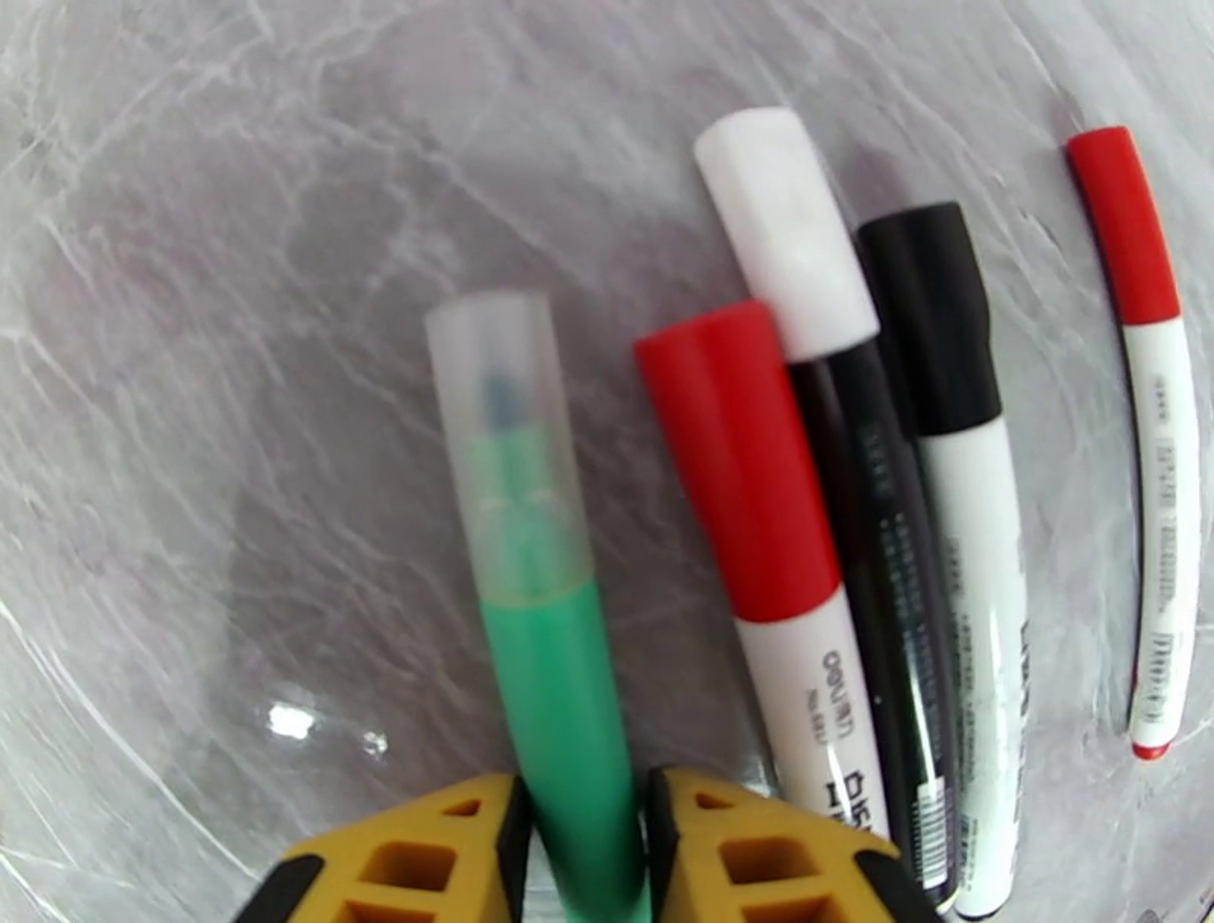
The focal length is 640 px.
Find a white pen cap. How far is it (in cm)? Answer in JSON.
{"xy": [768, 187], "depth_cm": 7.0}
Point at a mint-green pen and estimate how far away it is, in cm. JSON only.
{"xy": [495, 357], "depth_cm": 6.9}
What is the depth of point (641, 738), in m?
0.09
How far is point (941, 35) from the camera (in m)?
0.08
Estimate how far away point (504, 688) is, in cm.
7.8
